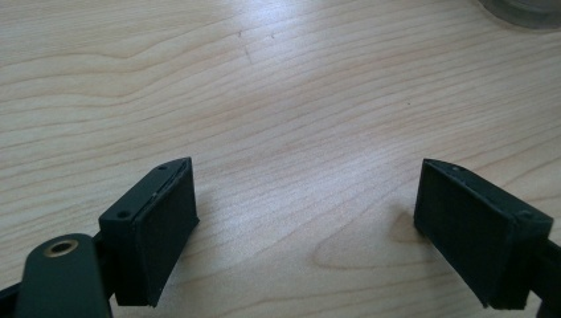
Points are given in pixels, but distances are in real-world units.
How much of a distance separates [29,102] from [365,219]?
0.152 m

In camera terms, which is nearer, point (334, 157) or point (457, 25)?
point (334, 157)

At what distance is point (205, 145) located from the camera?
4.64 inches

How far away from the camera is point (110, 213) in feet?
0.203

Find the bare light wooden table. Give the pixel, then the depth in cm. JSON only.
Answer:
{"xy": [285, 86], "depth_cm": 13.2}

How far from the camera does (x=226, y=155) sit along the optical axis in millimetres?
116

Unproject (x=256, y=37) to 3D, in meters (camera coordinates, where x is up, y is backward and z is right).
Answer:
(0.062, -0.147, -0.013)

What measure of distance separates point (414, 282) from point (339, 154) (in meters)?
0.052

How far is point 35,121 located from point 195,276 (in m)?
0.099

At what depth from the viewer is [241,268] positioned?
0.315 feet

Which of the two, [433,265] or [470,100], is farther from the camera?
[470,100]

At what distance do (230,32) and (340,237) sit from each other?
0.115 m

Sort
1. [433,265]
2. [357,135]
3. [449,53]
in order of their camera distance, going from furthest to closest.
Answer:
[449,53] > [357,135] > [433,265]

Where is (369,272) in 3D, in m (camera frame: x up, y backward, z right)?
(-0.038, -0.095, 0.030)

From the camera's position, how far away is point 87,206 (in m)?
0.105

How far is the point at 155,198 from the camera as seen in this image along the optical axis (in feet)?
0.229

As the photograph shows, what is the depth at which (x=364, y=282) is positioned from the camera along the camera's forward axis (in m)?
0.094

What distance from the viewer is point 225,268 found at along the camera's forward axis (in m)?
0.096
